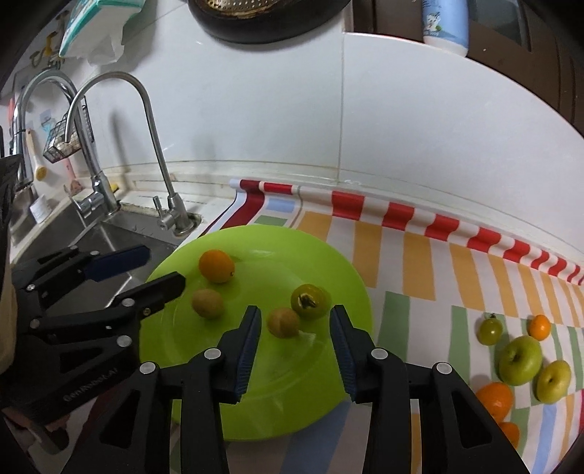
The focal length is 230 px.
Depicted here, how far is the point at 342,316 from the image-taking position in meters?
0.102

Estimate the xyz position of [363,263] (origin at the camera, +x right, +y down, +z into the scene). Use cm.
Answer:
(7.5, 1.3, 24.1)

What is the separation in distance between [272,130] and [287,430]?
0.323 meters

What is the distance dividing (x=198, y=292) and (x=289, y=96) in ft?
0.812

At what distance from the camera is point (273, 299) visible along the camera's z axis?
0.670 ft

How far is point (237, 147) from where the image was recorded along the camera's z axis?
1.012ft

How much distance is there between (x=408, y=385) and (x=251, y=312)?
0.259 feet

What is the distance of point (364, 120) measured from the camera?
0.227 meters

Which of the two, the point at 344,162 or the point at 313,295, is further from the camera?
the point at 344,162

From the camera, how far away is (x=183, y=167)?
362mm

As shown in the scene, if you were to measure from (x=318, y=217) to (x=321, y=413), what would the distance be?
0.242 m

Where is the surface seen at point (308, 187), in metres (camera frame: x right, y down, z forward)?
(0.018, -0.083, 0.289)

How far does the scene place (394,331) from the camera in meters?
0.178

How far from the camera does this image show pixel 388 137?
230 mm

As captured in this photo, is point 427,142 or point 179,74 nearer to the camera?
point 427,142

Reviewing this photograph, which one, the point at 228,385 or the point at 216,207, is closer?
the point at 228,385

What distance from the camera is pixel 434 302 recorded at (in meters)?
0.196

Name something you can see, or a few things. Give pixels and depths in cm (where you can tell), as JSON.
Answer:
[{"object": "small green tomato", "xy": [490, 331]}, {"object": "lime green plate", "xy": [277, 394], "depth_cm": 13.5}]
